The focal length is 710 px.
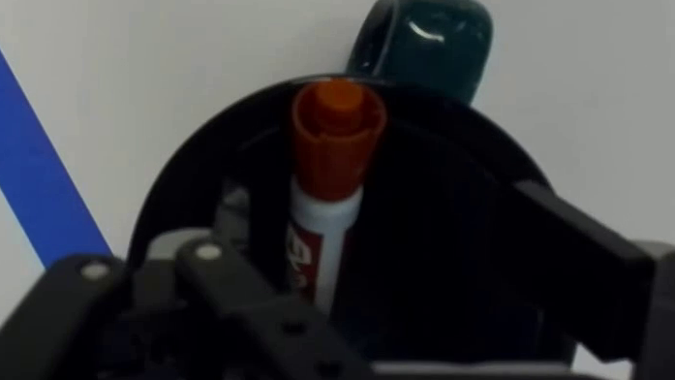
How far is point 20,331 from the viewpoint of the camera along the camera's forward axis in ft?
0.320

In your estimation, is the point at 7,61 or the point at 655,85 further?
the point at 655,85

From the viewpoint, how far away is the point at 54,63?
0.783 ft

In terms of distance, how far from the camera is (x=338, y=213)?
0.165m

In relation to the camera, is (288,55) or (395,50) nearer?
(395,50)

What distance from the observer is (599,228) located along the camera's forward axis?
139 mm

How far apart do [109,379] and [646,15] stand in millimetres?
226

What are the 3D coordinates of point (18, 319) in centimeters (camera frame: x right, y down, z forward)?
(-4.6, 1.9, 10.0)

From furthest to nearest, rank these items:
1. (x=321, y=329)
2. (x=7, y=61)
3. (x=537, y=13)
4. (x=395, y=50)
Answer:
(x=537, y=13) → (x=7, y=61) → (x=395, y=50) → (x=321, y=329)

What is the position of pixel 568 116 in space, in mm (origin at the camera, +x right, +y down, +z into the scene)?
(80, -26, 263)

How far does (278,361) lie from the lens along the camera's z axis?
0.090 m

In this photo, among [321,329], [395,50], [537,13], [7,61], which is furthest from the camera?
[537,13]

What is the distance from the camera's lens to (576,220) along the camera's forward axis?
0.467ft

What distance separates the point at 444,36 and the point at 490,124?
27mm

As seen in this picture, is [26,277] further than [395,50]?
Yes

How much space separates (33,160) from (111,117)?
3.2cm

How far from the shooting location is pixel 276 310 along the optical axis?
0.329 ft

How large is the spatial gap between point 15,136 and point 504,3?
0.589ft

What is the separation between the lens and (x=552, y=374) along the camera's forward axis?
0.339 feet

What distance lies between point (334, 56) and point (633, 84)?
105mm

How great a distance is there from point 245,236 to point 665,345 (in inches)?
2.71

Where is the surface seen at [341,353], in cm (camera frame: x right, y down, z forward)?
(0.0, 2.1, 9.3)

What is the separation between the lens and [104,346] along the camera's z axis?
10.6 cm
